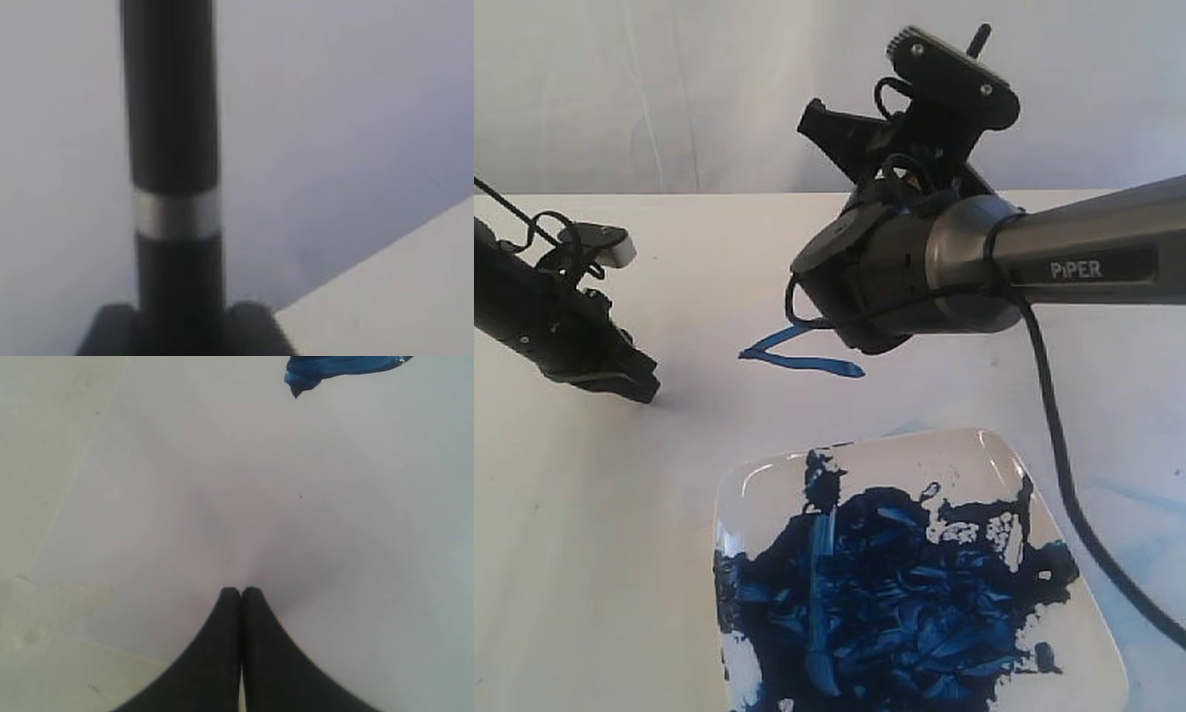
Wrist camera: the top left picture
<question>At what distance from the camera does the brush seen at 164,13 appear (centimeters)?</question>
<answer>Its depth is about 8.3 cm.</answer>
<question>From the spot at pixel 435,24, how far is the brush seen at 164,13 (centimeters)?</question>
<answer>About 44.7 cm, straight-line.</answer>
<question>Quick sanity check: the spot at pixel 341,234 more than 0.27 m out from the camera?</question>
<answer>yes</answer>
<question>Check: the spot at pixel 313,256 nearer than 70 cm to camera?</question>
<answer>yes</answer>
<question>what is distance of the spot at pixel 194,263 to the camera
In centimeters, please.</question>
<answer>The spot at pixel 194,263 sits about 9.3 cm away.</answer>
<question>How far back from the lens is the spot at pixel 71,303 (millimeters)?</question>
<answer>492 mm.</answer>
